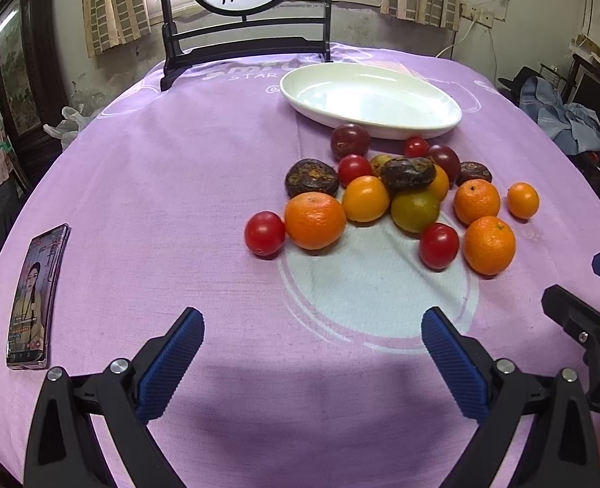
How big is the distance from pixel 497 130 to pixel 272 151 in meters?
0.363

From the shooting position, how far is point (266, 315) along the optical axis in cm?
16.4

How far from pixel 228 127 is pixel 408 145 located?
21.7 centimetres

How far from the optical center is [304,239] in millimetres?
177

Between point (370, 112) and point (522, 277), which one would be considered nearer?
point (522, 277)

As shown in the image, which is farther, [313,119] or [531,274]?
[313,119]

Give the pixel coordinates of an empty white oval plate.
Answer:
[372, 101]

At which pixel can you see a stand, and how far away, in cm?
[251, 46], 44.6 cm

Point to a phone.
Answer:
(33, 298)

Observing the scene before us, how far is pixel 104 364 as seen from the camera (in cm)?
13.7

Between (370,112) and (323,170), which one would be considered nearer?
(323,170)

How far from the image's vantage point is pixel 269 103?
1.122 feet

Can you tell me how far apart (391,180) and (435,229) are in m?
0.048

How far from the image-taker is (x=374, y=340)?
151 mm

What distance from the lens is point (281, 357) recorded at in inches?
5.81

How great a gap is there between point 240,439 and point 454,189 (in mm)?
278

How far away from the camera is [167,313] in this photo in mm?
164

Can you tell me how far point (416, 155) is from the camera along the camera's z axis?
0.817ft

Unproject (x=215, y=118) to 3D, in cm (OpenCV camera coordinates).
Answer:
(-11.7, -16.9, 32.1)

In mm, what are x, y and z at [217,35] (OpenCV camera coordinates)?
(-377, -907, 858)
